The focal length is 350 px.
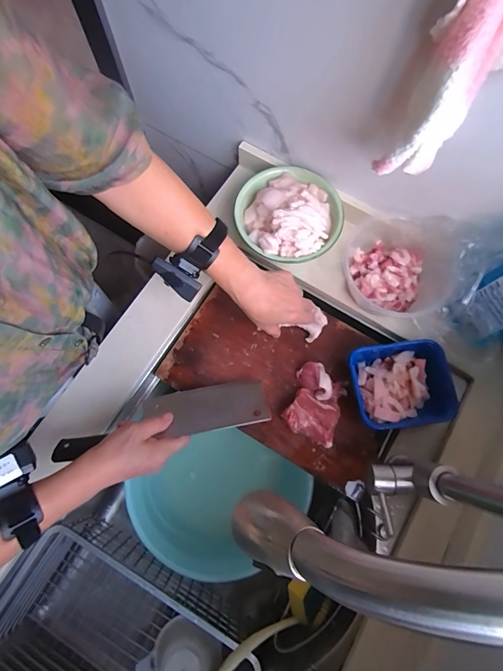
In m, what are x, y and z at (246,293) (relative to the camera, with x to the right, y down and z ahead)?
(-0.006, -0.057, 0.474)

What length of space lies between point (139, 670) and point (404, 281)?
786mm

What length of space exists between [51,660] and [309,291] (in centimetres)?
74.2

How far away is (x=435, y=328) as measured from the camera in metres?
0.544

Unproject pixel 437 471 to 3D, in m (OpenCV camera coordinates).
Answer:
(0.225, 0.164, 0.422)

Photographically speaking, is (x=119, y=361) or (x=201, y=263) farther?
(x=119, y=361)

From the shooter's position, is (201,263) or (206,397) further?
(206,397)

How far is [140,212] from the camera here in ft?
1.297

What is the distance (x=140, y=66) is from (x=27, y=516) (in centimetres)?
70.5

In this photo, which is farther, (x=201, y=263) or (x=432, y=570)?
(x=201, y=263)

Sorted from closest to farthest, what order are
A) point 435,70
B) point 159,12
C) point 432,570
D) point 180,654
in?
point 432,570
point 435,70
point 159,12
point 180,654

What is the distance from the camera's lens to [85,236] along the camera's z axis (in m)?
0.367

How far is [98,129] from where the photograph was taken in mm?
302

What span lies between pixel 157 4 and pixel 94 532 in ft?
2.698

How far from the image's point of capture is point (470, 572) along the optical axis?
0.152 metres

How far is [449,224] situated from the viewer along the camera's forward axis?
0.533 meters

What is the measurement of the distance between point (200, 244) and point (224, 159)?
367mm

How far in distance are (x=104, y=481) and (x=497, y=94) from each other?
0.618m

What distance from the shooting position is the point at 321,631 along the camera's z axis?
49.2 cm

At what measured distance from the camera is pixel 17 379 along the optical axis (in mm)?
318

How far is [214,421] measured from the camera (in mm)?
483

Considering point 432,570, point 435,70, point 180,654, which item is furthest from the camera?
point 180,654

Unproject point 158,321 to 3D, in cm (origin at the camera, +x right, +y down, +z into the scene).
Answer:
(-15.7, -2.4, 59.0)
